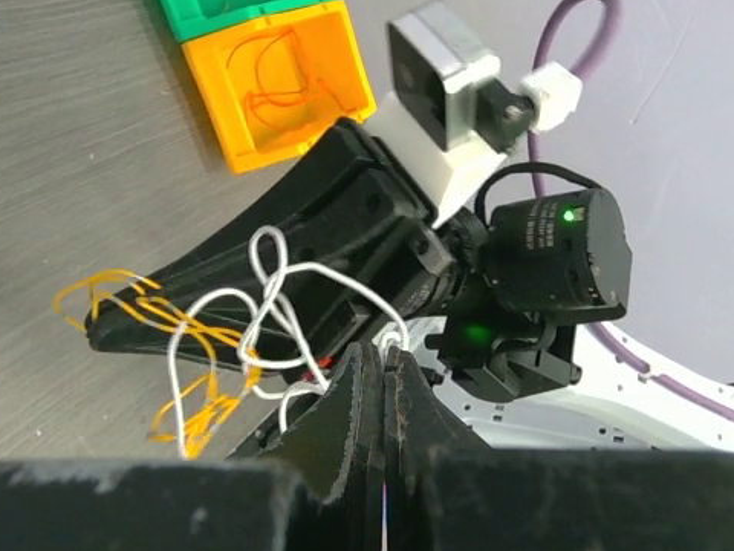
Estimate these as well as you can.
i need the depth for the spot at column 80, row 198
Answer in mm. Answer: It's about 471 millimeters away.
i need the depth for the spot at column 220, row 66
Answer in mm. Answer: It's about 528 millimeters away.
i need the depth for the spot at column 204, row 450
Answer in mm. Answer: It's about 546 millimeters away.
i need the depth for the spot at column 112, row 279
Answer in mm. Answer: It's about 485 millimeters away.
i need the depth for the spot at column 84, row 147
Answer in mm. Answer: It's about 475 millimeters away.
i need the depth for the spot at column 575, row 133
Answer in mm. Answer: It's about 699 millimeters away.
